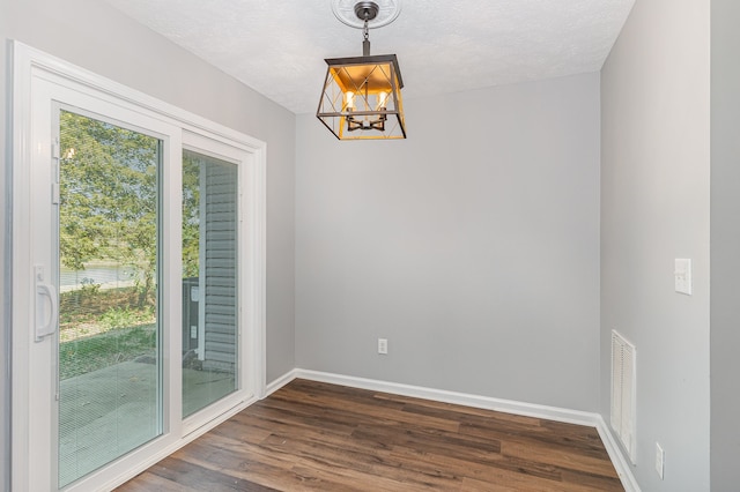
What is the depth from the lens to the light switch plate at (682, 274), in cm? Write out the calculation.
Edge pixels: (682, 258), (683, 294)
Physical span parallel to the image plane ≈ 13.2 cm
Span in pixels = √((683 - 682)² + (294 - 258)²) = 36 px
Focal length ≈ 370 px
Distance from the camera = focal length × physical span / span in pixels = 370 × 13.2 / 36 = 135.7 cm
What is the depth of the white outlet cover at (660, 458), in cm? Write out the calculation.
Edge pixels: (660, 444), (659, 478)
Physical span parallel to the image plane ≈ 14.8 cm
Span in pixels = √((660 - 659)² + (478 - 444)²) = 34 px
Distance from the camera = focal length × physical span / span in pixels = 370 × 14.8 / 34 = 161.1 cm
